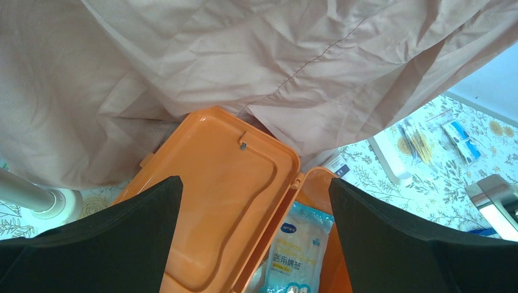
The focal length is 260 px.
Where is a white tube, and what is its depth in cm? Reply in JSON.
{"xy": [20, 192], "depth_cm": 25.3}
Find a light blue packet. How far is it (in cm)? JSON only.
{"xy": [299, 244], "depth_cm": 39.3}
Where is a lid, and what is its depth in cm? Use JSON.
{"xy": [234, 165], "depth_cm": 33.4}
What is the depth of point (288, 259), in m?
0.379
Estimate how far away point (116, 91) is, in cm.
31.3
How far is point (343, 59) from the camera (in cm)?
23.6
